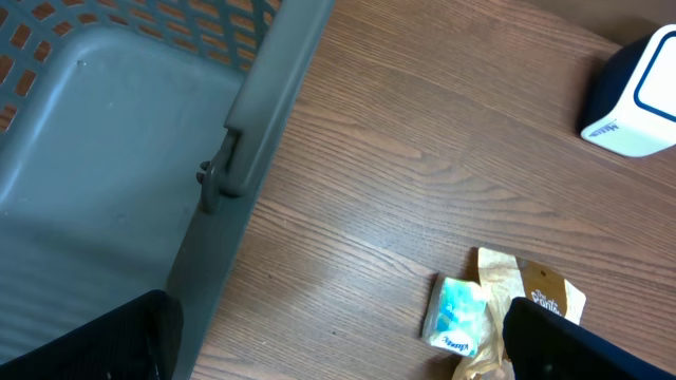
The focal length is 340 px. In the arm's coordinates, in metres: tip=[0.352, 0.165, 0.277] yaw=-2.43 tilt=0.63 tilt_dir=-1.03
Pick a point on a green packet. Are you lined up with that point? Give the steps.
Green packet: pixel (454, 320)
Spot straight below the gripper: (304, 263)
Gap right in the picture ≈ 0.154 m
Gap up in the picture ≈ -0.055 m
Picture right, in the arm's axes = (cos(yaw), sin(yaw)) = (cos(-2.43), sin(-2.43)) = (-0.757, -0.653)
Picture up, in the arm's axes = (-sin(yaw), cos(yaw)) = (0.653, -0.757)
Move = gap right · picture right + gap up · picture up = 0.154 · (-0.757, -0.653) + (-0.055) · (0.653, -0.757) = (-0.152, -0.059) m
New position = tip + move = (0.352, 0.165) + (-0.152, -0.059) = (0.200, 0.106) m
Distance to move = √((-0.152)² + (-0.059)²) = 0.163 m
Lined up (within 0.02 m)? 0.163 ≥ 0.02, so no
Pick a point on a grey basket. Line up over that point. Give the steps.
Grey basket: pixel (132, 73)
Spot straight below the gripper: (304, 263)
Gap right in the picture ≈ -0.197 m
Gap up in the picture ≈ 0.205 m
Picture right, in the arm's axes = (cos(yaw), sin(yaw)) = (cos(-2.43), sin(-2.43)) = (-0.757, -0.653)
Picture up, in the arm's axes = (-sin(yaw), cos(yaw)) = (0.653, -0.757)
Move = gap right · picture right + gap up · picture up = -0.197 · (-0.757, -0.653) + 0.205 · (0.653, -0.757) = (0.283, -0.027) m
New position = tip + move = (0.352, 0.165) + (0.283, -0.027) = (0.635, 0.138) m
Distance to move = √(0.283² + (-0.027)²) = 0.284 m
Lined up before moving (within 0.02 m)? 0.284 ≥ 0.02, so no
